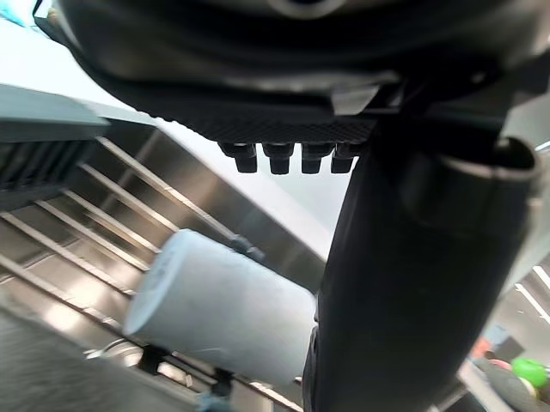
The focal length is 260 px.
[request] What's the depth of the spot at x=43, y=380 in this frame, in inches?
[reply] 4in
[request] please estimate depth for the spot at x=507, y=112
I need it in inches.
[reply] 2in
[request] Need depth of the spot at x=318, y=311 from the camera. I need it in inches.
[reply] 3in
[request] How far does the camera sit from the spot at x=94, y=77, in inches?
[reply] 2in
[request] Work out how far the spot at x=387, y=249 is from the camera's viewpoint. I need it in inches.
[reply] 2in
